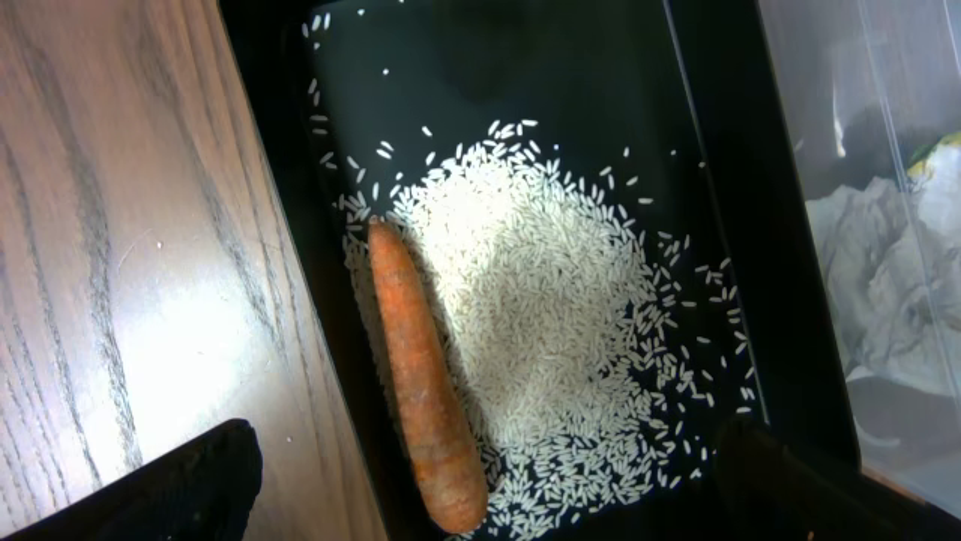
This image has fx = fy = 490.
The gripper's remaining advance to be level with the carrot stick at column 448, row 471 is 6.3 cm.
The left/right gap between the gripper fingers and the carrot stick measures 1.3 cm left.
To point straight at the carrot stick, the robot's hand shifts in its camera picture down.
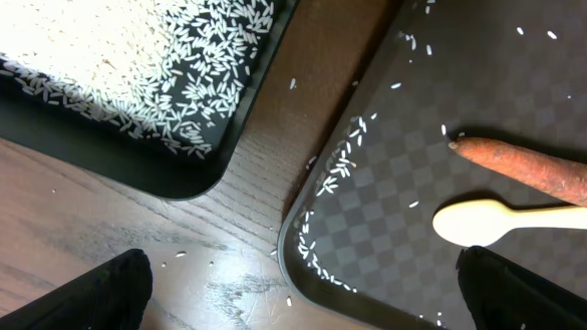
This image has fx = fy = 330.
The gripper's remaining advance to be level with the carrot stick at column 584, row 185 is 10.7 cm.
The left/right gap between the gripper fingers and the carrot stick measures 18.3 cm right.
